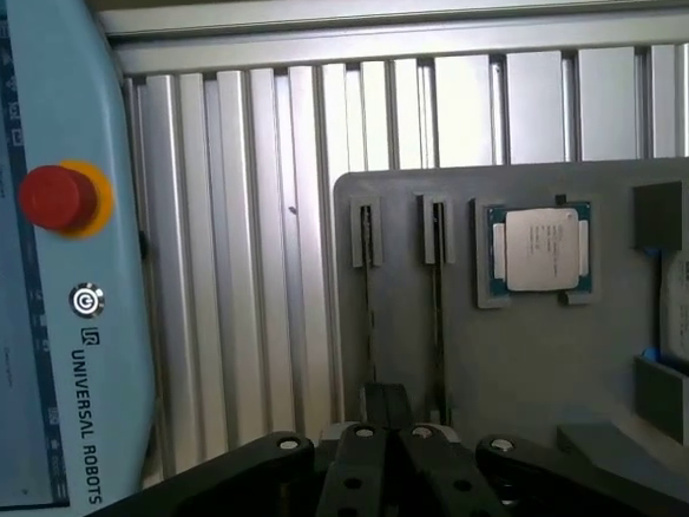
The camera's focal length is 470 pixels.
At which pixel can you see a control tablet, and how far away, in meters?
=> (40, 346), 0.232 m
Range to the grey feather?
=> Not in this picture
Point to a grey tray, then give the depth in meters.
=> (524, 367), 0.255 m
Locate any ram and estimate the distance from the camera (meters).
=> (439, 321), 0.253 m
Looking at this photo, what's the depth of the point at (422, 155)?
=> 0.258 m
Point to a processor chip.
=> (542, 252)
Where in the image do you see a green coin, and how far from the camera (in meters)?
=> Not visible
